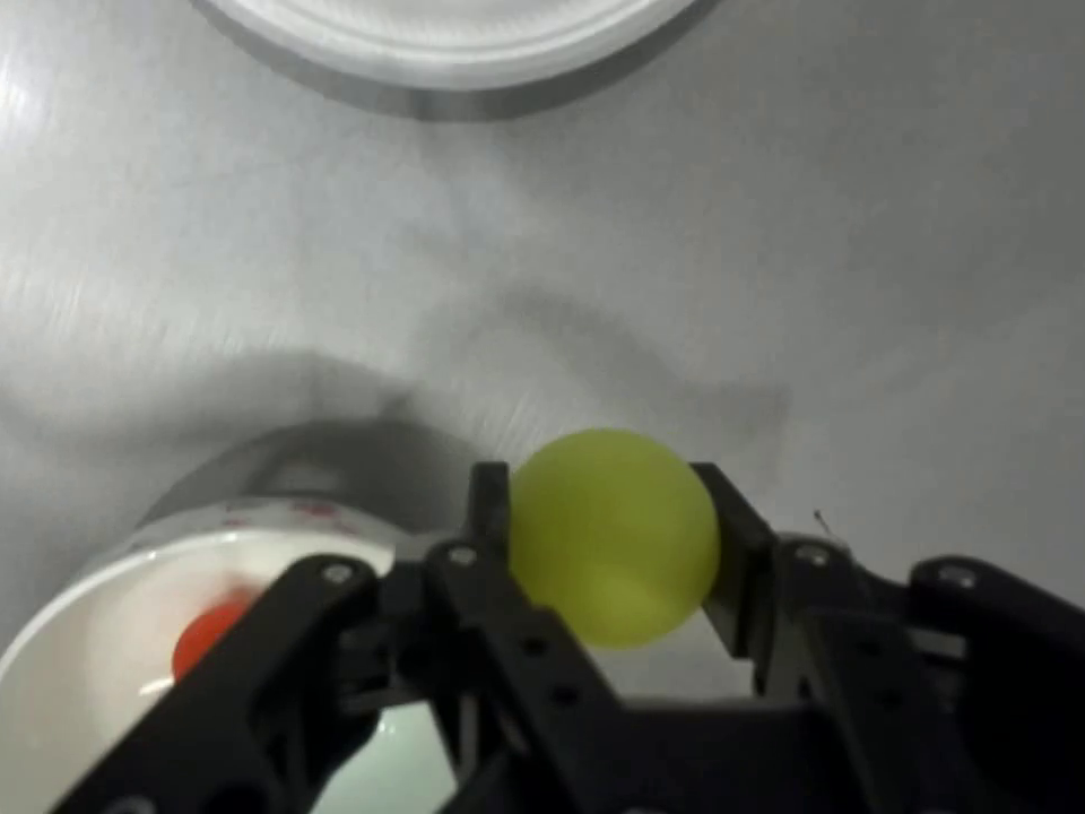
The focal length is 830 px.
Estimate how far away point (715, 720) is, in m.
0.094
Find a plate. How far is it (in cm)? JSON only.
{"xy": [448, 66], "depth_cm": 23.7}
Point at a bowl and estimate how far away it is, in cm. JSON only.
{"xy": [68, 693], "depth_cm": 28.3}
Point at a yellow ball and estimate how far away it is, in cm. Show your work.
Pixel: (613, 554)
Edges: (614, 430), (614, 649)
Size in the image = 649 - 430 = 219 px
Real size ~ 4.1 cm
Distance = focal length * real size / size in the image = 830 * 4.1 / 219 = 15.5 cm
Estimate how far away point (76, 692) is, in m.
0.288
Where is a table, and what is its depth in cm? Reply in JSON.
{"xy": [905, 216], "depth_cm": 30.6}
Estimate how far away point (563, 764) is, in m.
0.076
